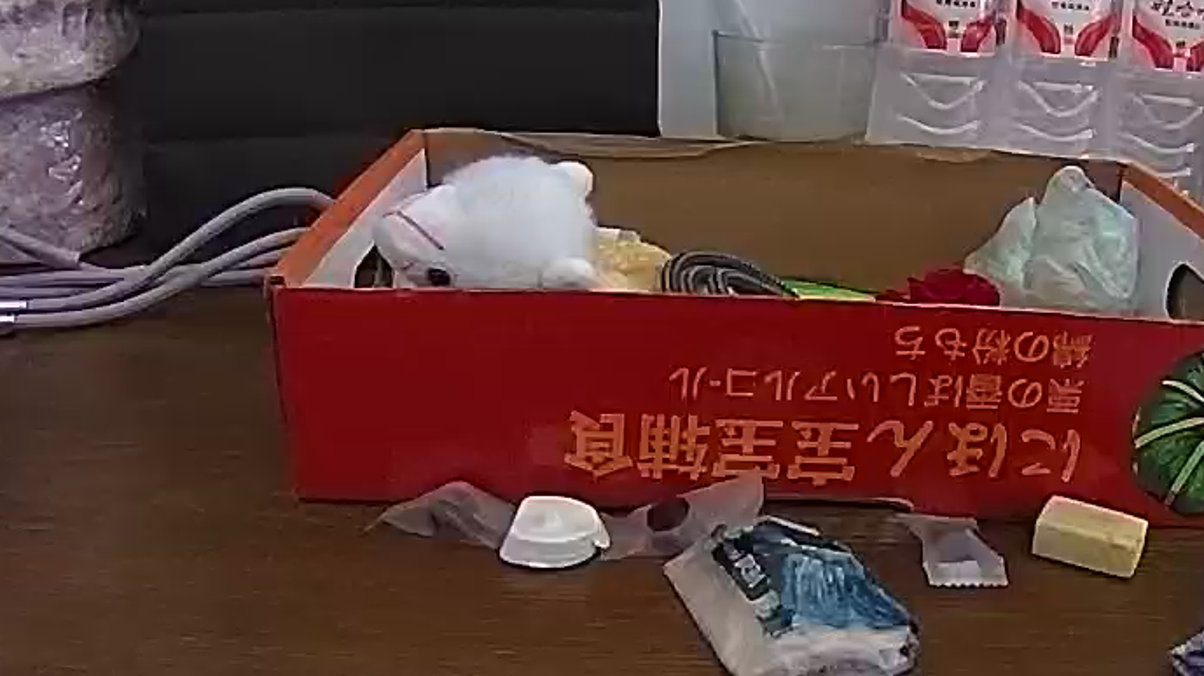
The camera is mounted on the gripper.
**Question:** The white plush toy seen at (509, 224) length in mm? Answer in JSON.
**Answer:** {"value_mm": 60}

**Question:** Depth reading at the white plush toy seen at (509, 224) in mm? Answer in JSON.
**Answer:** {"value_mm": 353}

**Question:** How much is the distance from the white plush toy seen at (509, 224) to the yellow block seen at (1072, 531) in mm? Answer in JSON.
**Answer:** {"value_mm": 182}

